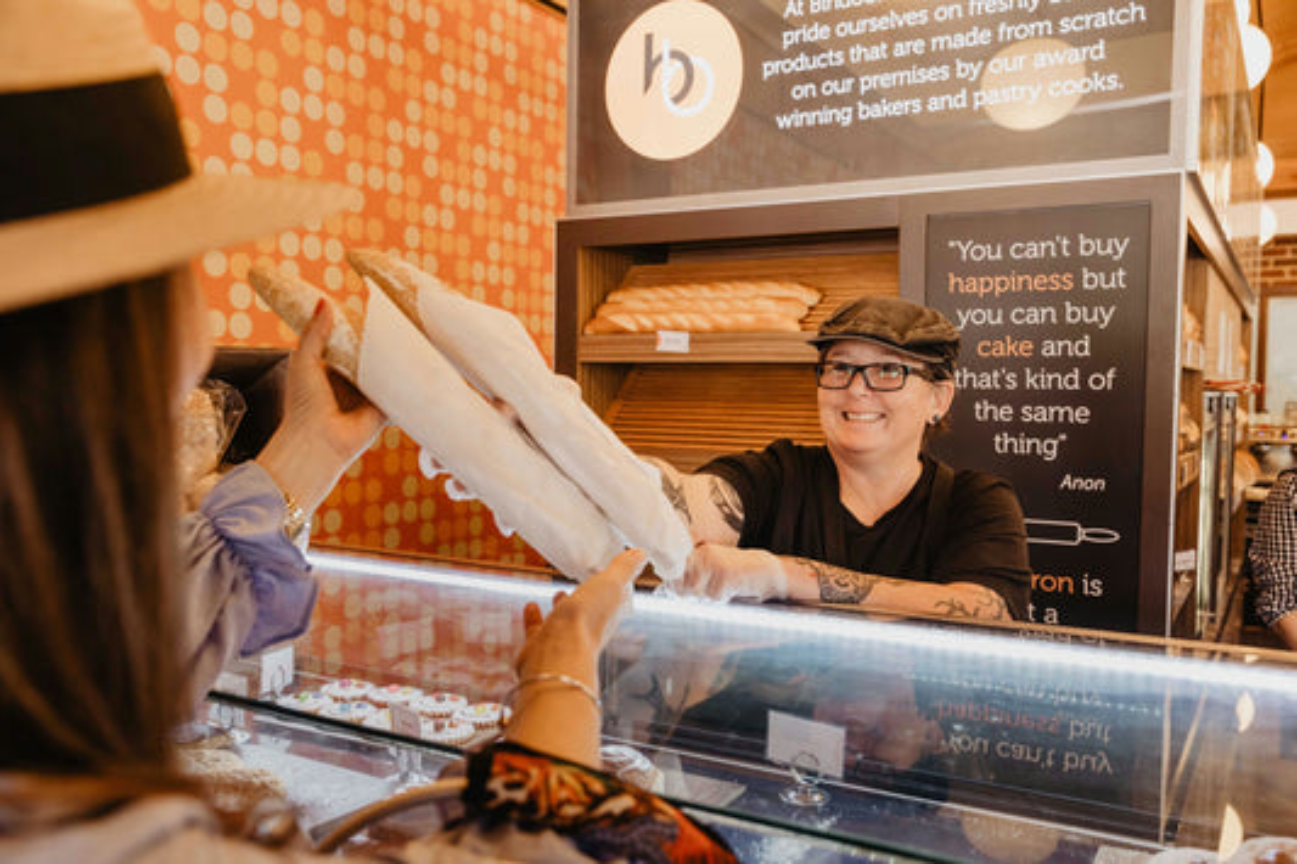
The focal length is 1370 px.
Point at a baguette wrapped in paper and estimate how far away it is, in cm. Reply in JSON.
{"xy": [456, 424], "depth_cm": 135.0}
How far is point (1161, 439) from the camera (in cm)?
248.2
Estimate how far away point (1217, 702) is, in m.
1.362
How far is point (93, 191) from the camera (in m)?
0.942
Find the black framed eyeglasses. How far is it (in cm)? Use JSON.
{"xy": [867, 373], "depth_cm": 210.1}
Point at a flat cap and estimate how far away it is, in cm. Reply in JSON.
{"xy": [894, 327], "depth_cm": 207.0}
